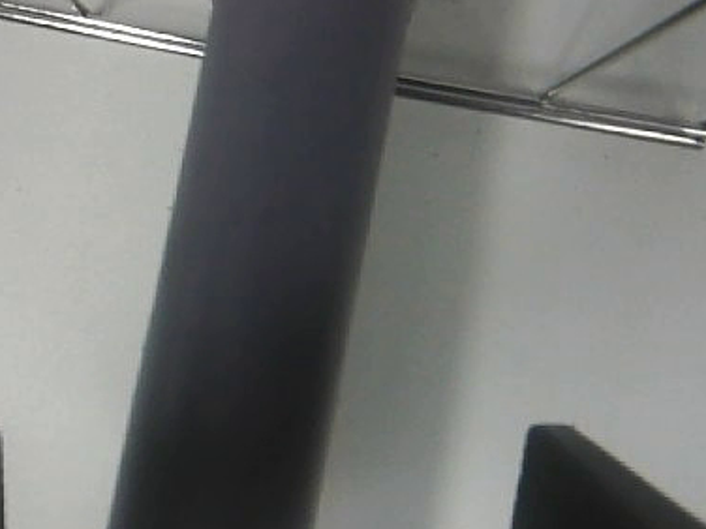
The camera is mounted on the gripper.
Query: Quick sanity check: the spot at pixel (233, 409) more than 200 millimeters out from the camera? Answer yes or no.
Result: no
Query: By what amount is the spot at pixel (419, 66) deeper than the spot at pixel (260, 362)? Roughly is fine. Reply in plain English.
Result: The spot at pixel (419, 66) sits 103 millimeters further back.
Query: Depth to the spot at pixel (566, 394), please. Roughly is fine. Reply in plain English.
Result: 238 millimeters.
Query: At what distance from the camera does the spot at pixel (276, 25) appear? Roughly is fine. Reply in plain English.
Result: 131 millimeters, roughly.
